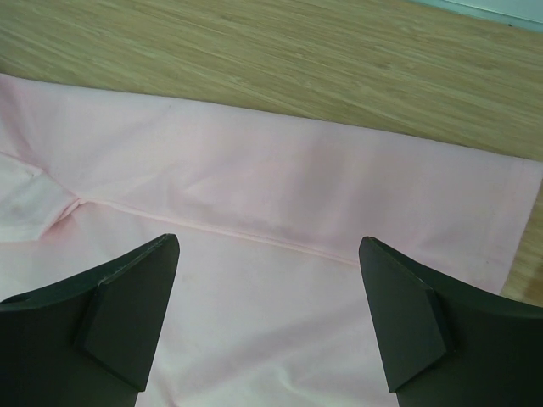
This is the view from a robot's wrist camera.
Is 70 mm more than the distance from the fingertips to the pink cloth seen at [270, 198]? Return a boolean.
False

